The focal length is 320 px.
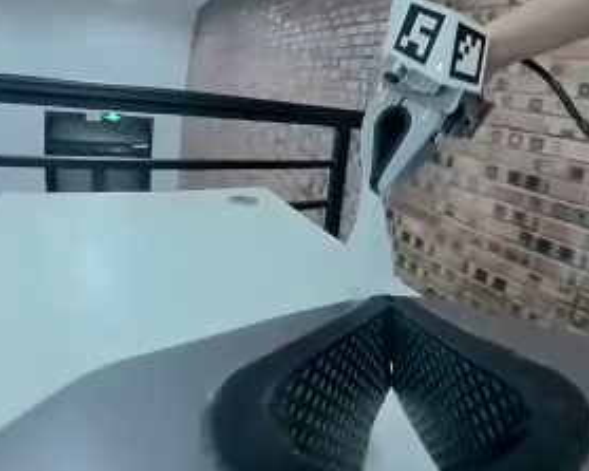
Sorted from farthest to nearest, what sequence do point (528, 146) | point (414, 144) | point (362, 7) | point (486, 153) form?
1. point (362, 7)
2. point (486, 153)
3. point (528, 146)
4. point (414, 144)

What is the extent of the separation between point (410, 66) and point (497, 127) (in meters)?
0.82

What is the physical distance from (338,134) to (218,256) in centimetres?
91.4

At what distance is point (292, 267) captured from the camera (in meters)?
0.51

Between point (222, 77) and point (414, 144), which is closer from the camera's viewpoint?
point (414, 144)

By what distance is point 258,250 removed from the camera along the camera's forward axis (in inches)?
21.95

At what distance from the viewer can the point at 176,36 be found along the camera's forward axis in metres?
4.93

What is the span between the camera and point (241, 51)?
9.520 feet

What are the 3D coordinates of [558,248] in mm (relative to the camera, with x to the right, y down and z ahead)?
(756, 83, 748)

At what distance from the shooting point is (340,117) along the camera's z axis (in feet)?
4.06

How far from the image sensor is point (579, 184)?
656 mm

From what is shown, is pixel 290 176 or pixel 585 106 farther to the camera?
pixel 290 176

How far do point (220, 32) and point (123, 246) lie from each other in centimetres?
406.9

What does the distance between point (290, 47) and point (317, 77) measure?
1.663 ft

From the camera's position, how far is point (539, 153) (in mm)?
742

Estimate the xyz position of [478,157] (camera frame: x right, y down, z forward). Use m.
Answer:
(0.616, -0.246, 0.936)

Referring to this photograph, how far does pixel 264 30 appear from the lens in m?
2.40

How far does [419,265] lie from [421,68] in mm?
1126

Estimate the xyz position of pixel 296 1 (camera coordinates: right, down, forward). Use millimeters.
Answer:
(-77, -1650, 1924)

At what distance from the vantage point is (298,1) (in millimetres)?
1895

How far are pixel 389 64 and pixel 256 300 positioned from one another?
0.33m

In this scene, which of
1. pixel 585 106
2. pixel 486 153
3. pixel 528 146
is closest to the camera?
pixel 585 106

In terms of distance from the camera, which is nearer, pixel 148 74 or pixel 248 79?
pixel 248 79
